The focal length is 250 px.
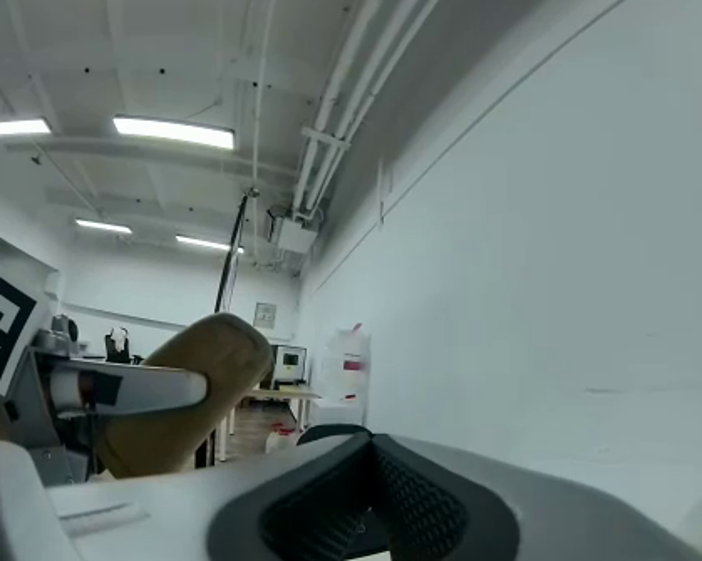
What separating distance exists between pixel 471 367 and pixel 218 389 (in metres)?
0.780

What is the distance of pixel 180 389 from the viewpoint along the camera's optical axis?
151 mm

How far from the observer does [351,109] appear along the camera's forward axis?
158.4cm

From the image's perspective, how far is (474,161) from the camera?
0.947 metres

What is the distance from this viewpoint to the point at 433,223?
1.160 m

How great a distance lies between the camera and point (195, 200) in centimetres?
373.2

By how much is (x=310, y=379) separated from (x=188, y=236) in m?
3.098

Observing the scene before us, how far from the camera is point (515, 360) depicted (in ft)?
1.960

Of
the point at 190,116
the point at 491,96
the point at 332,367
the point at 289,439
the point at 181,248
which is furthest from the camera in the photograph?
the point at 181,248

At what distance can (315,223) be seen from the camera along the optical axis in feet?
11.152

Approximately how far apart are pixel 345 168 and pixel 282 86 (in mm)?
1163

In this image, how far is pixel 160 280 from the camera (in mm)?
4353

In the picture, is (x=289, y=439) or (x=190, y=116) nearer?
(x=289, y=439)

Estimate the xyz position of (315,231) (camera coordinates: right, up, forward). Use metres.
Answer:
(-0.476, 0.658, 3.436)

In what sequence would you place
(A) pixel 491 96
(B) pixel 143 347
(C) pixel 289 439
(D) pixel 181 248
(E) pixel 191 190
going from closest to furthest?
(A) pixel 491 96 → (C) pixel 289 439 → (E) pixel 191 190 → (B) pixel 143 347 → (D) pixel 181 248

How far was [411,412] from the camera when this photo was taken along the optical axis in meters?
0.984

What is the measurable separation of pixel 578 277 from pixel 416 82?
204.3cm

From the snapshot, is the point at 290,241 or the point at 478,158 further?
the point at 290,241

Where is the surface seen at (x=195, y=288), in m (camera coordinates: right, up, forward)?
(-2.980, -0.103, 4.520)

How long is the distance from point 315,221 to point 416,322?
8.498 ft

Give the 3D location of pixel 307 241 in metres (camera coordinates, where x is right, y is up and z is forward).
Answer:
(-0.623, 0.555, 3.643)

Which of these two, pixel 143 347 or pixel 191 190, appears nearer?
pixel 191 190

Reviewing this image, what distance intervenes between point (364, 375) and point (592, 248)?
131.9cm
